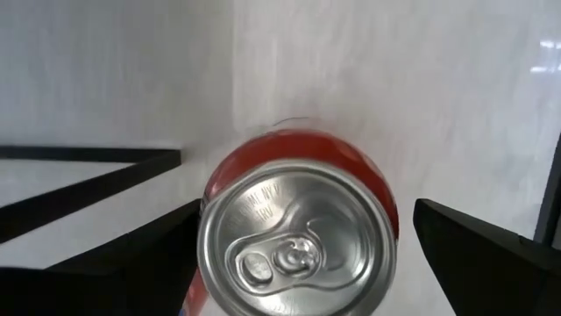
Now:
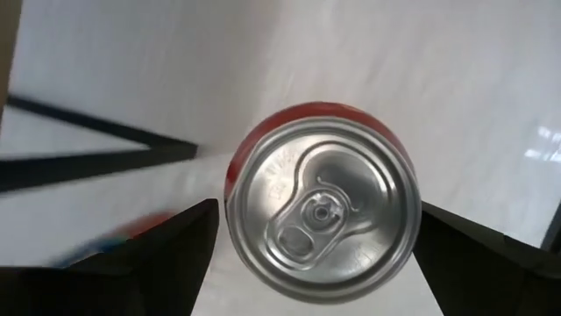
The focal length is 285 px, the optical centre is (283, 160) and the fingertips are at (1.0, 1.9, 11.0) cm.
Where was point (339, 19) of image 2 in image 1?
out of view
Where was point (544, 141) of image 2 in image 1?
[549, 52]
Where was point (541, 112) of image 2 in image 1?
[535, 24]
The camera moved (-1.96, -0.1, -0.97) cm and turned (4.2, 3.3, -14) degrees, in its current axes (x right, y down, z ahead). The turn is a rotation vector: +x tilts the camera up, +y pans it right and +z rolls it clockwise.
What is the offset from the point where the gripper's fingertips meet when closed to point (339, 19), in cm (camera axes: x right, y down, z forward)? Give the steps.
In image 1: out of view, so can't triangulate
Depth by eye ≈ 19.1 cm
Right of the camera = (x − centre x) × depth / focal length = (339 − 283) × 19.1 / 285 = 3.8 cm
Down from the camera = (y − centre y) × depth / focal length = (19 − 160) × 19.1 / 285 = -9.4 cm
Offset = (right, down, depth) − fingertips = (3.8, -9.4, 19.1) − (1.0, 1.9, 11.0) = (2.8, -11.3, 8.1) cm
Would the fingertips close on that exact spot? no
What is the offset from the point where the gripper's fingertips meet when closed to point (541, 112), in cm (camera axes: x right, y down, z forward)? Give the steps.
In image 1: (535, 24)
Lens distortion: small
Corrected for the turn = (535, 24) rotated by (-4.2, -3.3, 14) degrees = (523, 112)
Parallax in x = 523 − 541 = -18 px
Pixels from centre = 523 − 283 = 240 px
Depth = (focal length × move right − pixels from centre × move ahead) / parallax = (285 × (-1.96) − 240 × (-0.97)) / (-18) = (-558.6 − (-232.8)) / (-18) = -325.8 / (-18) = 18.1 cm
Right of the camera ≈ 16.6 cm
Down from the camera ≈ -3.1 cm
Offset = (right, down, depth) − fingertips = (16.6, -3.1, 18.1) − (1.0, 1.9, 11.0) = (15.6, -5.0, 7.1) cm
Would the fingertips close on that exact spot? no
